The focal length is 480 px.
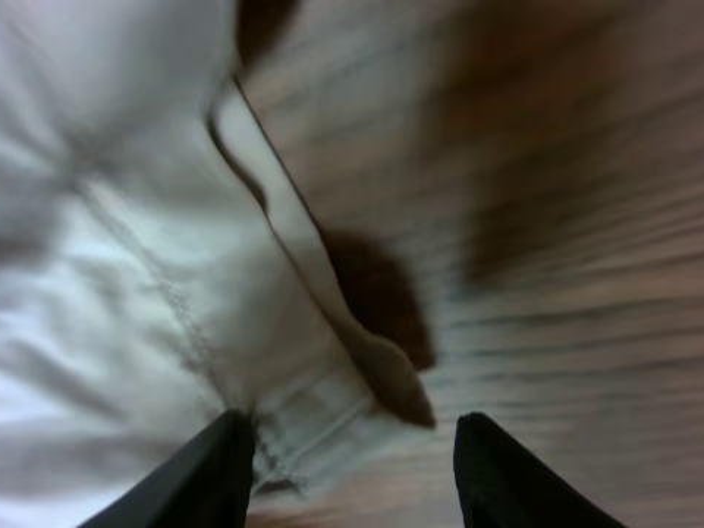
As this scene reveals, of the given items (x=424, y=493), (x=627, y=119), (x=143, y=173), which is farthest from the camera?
(x=424, y=493)

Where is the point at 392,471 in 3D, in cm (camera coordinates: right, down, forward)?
(1.3, 6.6, 15.2)

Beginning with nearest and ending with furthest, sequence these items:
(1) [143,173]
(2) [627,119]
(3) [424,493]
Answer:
(2) [627,119] → (1) [143,173] → (3) [424,493]

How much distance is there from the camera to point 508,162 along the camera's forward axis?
0.335 feet

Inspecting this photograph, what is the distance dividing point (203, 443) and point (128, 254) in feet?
0.24

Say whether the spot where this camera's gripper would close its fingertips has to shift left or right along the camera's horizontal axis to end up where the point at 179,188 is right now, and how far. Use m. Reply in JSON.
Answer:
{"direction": "left", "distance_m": 0.043}

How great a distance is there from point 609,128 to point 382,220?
51 mm

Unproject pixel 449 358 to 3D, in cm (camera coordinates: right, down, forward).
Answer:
(2.6, 2.5, 12.8)

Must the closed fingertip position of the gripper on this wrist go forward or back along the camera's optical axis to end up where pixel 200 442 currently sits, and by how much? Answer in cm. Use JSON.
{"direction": "back", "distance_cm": 1.8}

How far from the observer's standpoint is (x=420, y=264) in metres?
0.12

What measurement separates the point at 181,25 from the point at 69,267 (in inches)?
3.03

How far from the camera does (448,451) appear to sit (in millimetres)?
144

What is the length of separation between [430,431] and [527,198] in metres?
0.07

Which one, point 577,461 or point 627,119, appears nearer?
point 627,119

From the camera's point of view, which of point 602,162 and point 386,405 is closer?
point 602,162

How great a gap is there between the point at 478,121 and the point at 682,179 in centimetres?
4.4

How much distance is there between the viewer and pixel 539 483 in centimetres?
6.4

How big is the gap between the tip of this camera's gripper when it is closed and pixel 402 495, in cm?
7.6

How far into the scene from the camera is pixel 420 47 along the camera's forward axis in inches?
3.72

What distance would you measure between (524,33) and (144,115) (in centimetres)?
8.7

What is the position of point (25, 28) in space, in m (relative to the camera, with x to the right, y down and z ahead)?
(-0.076, -0.055, 0.109)

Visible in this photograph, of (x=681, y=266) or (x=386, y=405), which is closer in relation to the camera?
(x=681, y=266)

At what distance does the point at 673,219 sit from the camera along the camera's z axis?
0.333 feet

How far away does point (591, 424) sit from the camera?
131mm

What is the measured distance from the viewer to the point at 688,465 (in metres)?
0.13

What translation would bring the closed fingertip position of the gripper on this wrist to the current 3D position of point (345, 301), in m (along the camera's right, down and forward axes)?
(-0.002, -0.025, 0.031)

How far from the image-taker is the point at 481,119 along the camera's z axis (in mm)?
99
